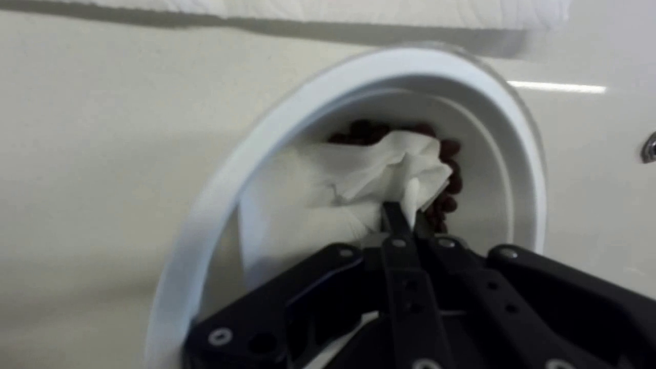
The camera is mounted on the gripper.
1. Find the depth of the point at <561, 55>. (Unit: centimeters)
18.5 centimeters, roughly.
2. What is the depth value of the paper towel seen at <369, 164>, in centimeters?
Its depth is about 15.6 centimeters.
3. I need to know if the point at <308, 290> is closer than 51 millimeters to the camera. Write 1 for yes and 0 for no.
0
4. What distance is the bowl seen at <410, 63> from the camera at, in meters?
The camera is 0.120 meters from the bowl seen at <410, 63>.
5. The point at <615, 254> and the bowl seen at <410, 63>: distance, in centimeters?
About 23.9 centimeters apart.
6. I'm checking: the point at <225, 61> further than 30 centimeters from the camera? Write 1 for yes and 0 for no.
0
